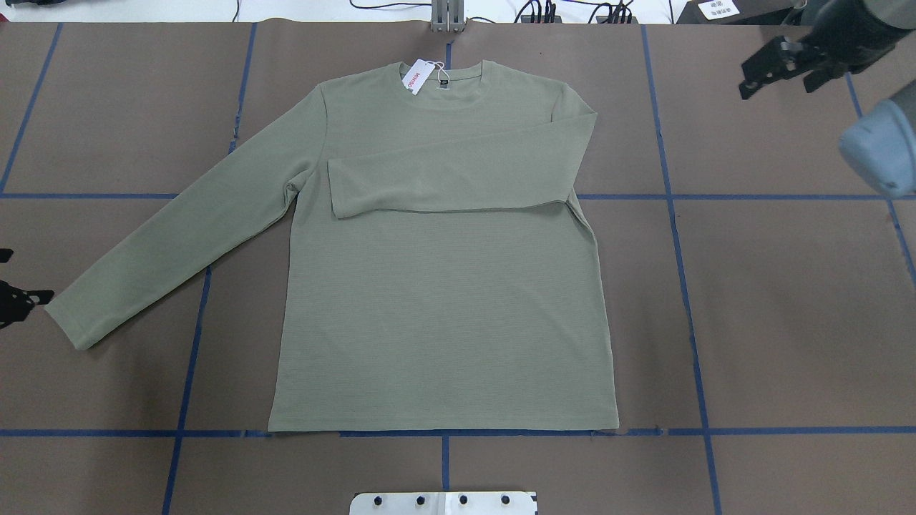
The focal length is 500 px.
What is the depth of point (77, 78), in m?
0.983
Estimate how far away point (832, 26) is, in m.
0.512
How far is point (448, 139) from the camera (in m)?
0.934
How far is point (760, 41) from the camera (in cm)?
103.1
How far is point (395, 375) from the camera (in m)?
0.788
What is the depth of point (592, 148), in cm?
93.3
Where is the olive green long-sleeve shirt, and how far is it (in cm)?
(488, 206), 88.8 cm
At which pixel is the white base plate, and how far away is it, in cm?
(451, 502), 70.4 cm
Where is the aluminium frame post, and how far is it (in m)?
(448, 16), 0.990 m
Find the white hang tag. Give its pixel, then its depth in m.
(419, 73), 0.984 m
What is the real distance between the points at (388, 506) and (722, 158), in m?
0.829
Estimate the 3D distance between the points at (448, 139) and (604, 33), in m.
0.413
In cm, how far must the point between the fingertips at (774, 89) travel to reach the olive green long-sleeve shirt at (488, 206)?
44.8
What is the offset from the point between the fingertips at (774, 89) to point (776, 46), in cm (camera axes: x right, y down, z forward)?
-6.1, -1.3, -10.0
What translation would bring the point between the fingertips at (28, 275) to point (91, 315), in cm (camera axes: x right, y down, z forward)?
1.1, 6.9, 10.4
